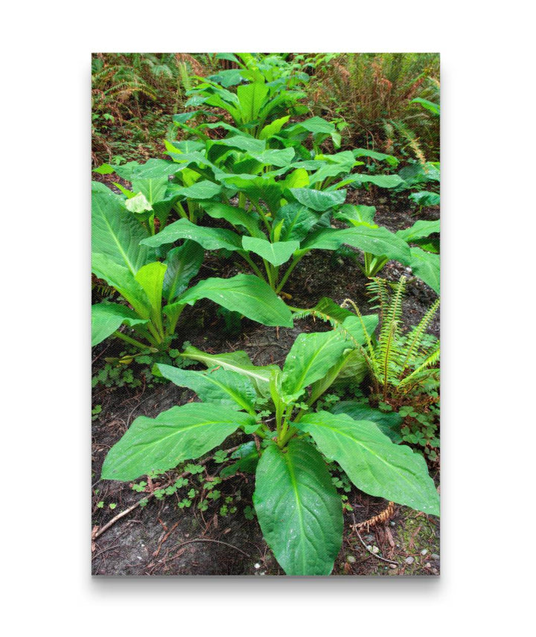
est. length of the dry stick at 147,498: 1.7 ft
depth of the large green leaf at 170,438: 5.8 ft
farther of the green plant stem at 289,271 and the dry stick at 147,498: the green plant stem
